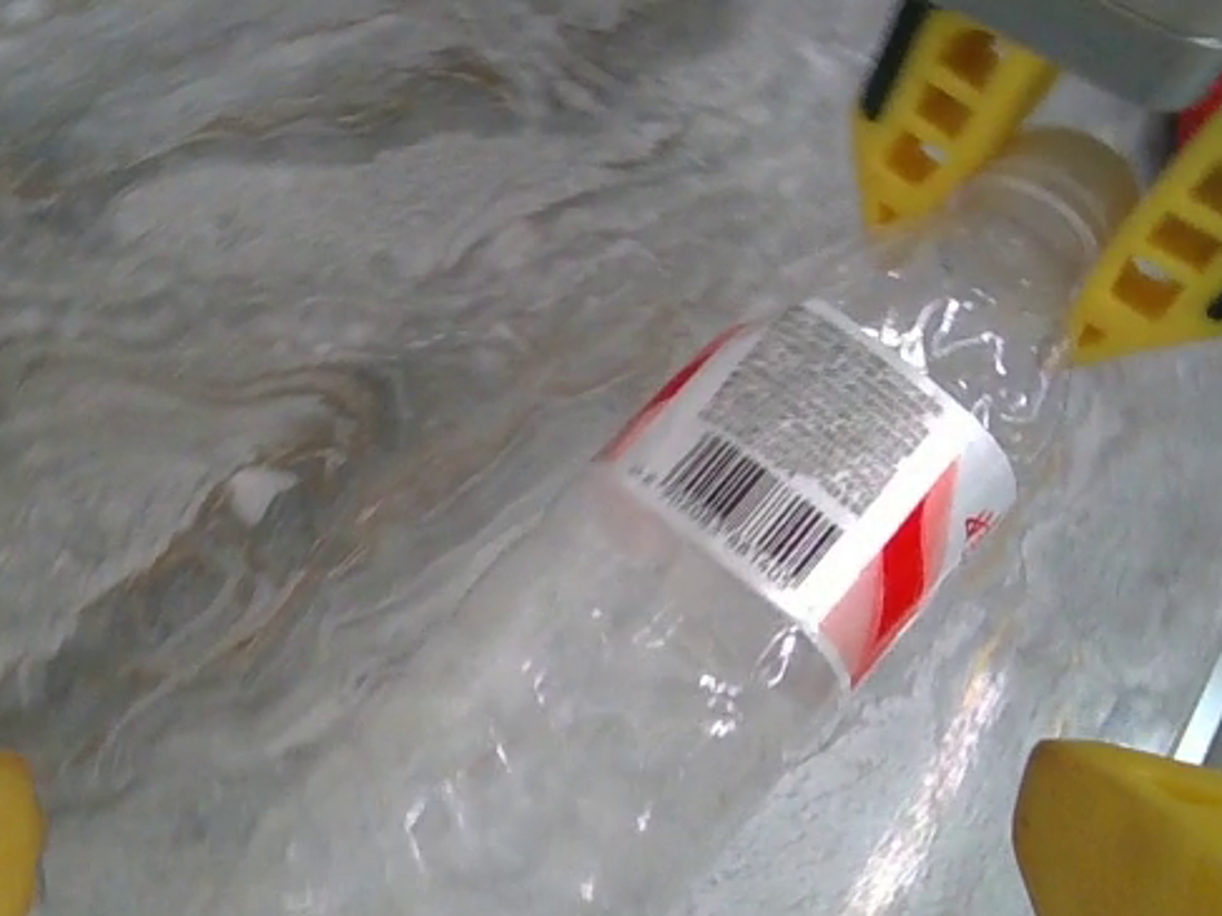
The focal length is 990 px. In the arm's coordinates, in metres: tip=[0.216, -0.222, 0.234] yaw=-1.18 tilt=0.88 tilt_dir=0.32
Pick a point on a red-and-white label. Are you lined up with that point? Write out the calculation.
Red-and-white label: at (801, 455)
Where the gripper would land if it went straight down: (459, 862)
Offset right in the image ≈ 0.050 m
Offset up in the image ≈ 0.057 m
Image right, in the arm's axes = (cos(yaw), sin(yaw)) = (cos(-1.18), sin(-1.18)) = (0.381, -0.925)
Image up, in the arm's axes = (-sin(yaw), cos(yaw)) = (0.925, 0.381)
Move = offset right × image right + offset up × image up = 0.050 × (0.381, -0.925) + 0.057 × (0.925, 0.381) = (0.072, -0.025) m
Target = tip + move = (0.216, -0.222) + (0.072, -0.025) = (0.288, -0.247) m
Distance to move = √(0.072² + (-0.025)²) = 0.076 m
Lined up (within 0.02 m)? 0.076 ≥ 0.02, so no
